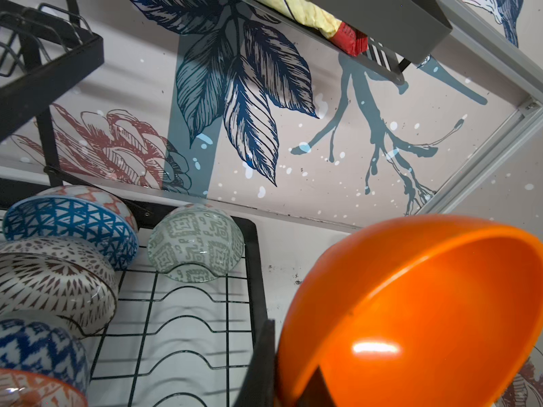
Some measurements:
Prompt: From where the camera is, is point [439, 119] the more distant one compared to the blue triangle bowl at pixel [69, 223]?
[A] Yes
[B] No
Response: A

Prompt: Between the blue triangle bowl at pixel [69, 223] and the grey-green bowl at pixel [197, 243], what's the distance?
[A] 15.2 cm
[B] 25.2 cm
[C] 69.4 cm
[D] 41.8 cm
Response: A

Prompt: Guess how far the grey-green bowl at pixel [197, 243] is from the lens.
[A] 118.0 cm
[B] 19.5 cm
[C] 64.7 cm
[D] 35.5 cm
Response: D

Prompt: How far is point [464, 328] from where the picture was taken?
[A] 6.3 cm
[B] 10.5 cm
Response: B

